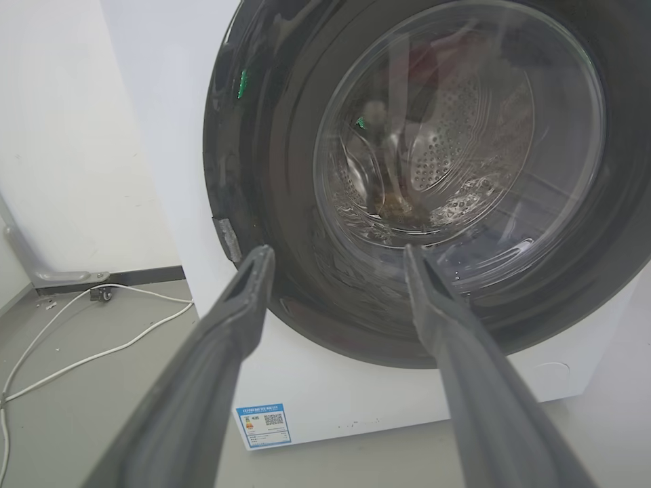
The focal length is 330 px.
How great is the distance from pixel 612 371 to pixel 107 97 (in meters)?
1.303

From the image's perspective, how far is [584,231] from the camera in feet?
1.188

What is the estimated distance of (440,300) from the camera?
0.080 m

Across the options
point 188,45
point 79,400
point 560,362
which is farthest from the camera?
point 79,400

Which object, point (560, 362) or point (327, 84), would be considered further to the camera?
point (560, 362)

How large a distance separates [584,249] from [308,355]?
1.226 ft

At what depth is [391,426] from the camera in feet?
1.894

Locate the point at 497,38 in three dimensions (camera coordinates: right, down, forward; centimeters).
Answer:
(16.2, -19.4, 29.4)

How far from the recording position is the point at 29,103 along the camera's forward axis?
806mm

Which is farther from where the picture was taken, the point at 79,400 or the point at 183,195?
the point at 79,400

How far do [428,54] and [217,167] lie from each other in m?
0.229

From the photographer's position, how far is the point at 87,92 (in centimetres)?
80.4

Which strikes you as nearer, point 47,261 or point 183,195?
point 183,195

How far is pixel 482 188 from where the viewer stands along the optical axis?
0.424 metres

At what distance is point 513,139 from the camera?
37.8cm

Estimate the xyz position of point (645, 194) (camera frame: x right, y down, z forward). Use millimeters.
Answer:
(346, -53, 324)

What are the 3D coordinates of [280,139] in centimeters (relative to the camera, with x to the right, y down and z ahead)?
(-4.0, -9.5, 30.1)

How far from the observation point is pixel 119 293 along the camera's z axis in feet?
3.614

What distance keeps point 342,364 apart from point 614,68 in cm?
46.1

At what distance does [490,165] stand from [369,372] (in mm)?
337

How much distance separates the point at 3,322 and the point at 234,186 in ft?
3.836

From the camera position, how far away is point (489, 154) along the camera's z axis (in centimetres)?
39.9

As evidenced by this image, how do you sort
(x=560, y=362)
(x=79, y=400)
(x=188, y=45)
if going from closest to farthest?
1. (x=188, y=45)
2. (x=560, y=362)
3. (x=79, y=400)
